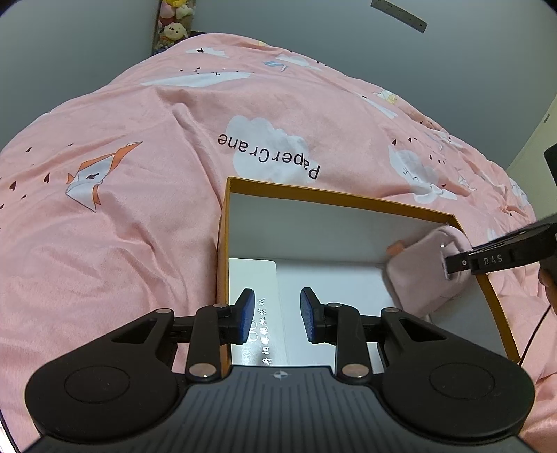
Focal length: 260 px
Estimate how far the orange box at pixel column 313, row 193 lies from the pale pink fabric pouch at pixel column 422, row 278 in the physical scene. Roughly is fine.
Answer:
Close to 18 cm.
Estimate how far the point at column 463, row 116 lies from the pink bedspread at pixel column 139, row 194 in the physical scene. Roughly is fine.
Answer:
Close to 231 cm.
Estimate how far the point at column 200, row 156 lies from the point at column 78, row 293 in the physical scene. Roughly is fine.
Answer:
Close to 24 cm.
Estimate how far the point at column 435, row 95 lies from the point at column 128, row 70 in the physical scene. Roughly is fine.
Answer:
Close to 200 cm.
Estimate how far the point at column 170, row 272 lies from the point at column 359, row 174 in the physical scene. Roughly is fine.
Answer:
Close to 34 cm.
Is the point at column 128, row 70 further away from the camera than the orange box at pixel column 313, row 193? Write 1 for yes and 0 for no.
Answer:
1
